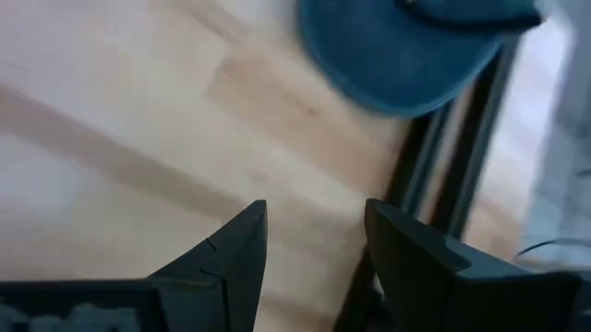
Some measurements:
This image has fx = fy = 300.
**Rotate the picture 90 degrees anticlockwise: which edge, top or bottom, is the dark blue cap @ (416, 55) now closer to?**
top

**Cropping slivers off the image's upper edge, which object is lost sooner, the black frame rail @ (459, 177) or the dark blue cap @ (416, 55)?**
the dark blue cap

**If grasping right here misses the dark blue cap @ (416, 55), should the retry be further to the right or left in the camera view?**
right

